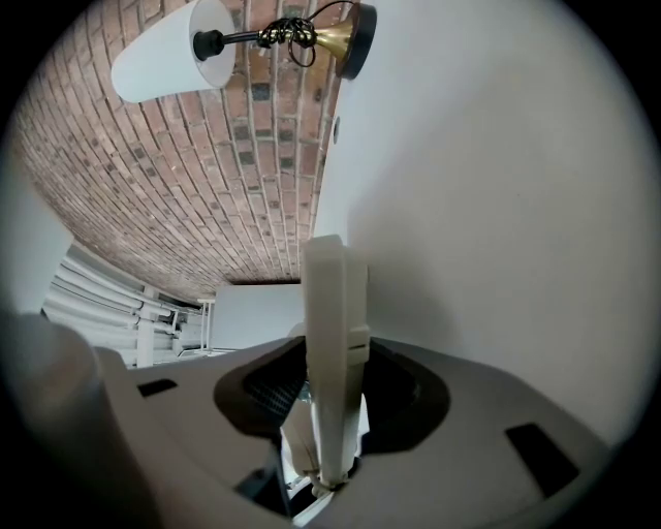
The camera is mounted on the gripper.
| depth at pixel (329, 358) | 68 mm |
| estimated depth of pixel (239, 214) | 553 mm |
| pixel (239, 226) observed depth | 618 mm |
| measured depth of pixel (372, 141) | 146 mm |
